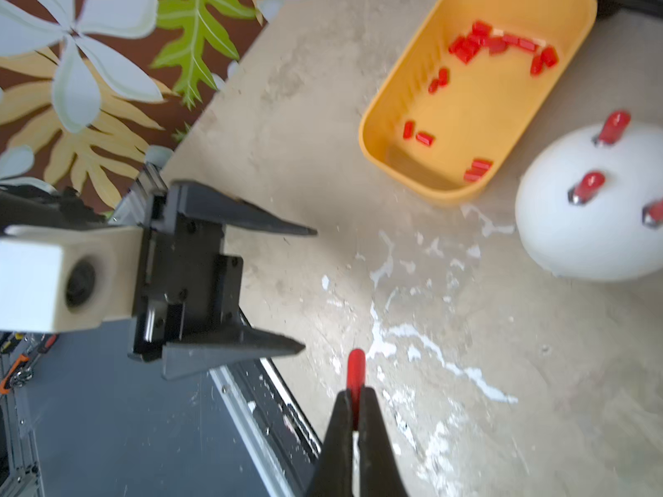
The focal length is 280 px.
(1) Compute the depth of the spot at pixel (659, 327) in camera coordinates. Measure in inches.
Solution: About 8.8 in.
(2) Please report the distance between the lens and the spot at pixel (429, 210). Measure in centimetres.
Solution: About 33.9 cm.
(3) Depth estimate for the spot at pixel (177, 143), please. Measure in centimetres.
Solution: About 65.5 cm.
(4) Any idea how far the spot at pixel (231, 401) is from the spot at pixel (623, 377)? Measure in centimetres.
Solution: About 45.0 cm.
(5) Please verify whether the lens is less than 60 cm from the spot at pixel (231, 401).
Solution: Yes.
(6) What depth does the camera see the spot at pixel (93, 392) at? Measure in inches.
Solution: About 21.7 in.
